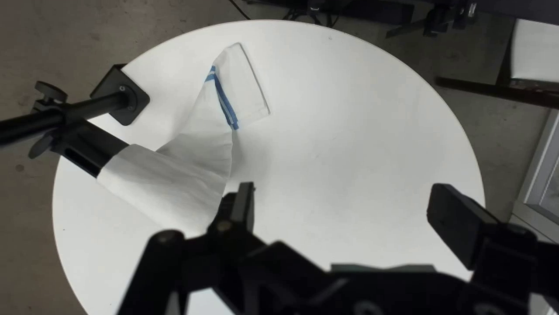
Does the table at column 371, row 131 or the stand at column 91, row 139 sit farther from the camera?
Answer: That would be the table.
Depth order question: does pixel column 315, row 286 come after pixel column 306, row 155 going away from the camera?
Answer: Nope.
What's the z-distance of pixel column 178, row 32 from the camera?
Answer: About 50.7 in.
From the camera's point of view, is pixel column 411, row 54 or pixel column 108, row 220 farther away?
Answer: My answer is pixel column 411, row 54.
Which of the two, pixel column 451, row 33 or pixel column 260, row 190, is further from the camera?
Answer: pixel column 451, row 33
dist the stand at column 91, row 139 to pixel column 178, row 32?
Answer: Just about 40.2 in.
